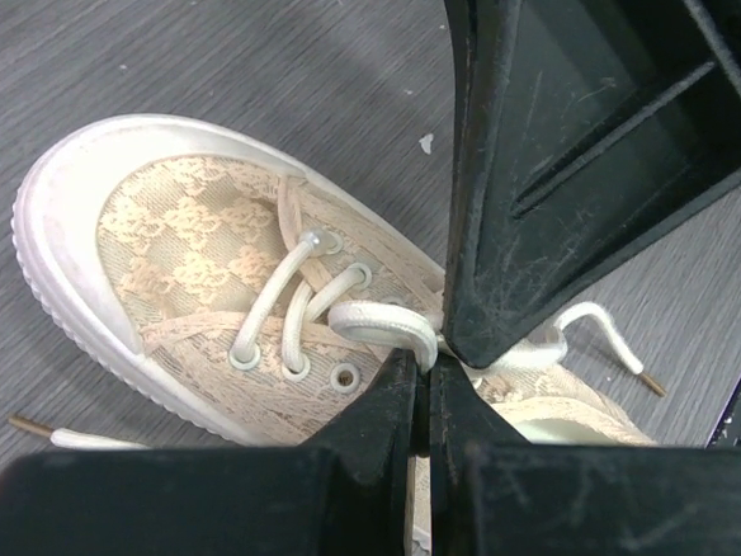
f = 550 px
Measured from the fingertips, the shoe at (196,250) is 8.4 centimetres away.
